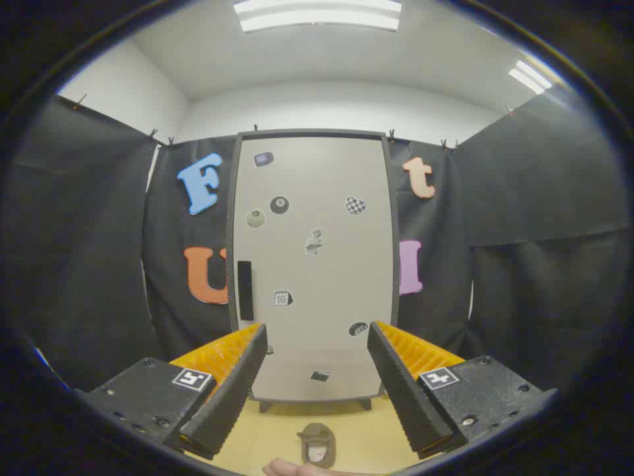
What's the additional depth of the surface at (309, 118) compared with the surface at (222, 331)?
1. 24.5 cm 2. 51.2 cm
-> 2
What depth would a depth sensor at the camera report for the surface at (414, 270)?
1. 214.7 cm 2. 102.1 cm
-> 2
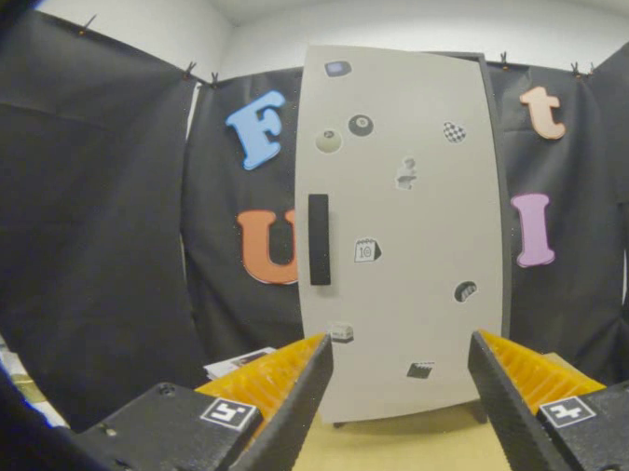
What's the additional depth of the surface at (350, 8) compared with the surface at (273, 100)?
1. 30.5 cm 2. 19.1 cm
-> 1
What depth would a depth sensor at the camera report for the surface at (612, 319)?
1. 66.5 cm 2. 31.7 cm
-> 1
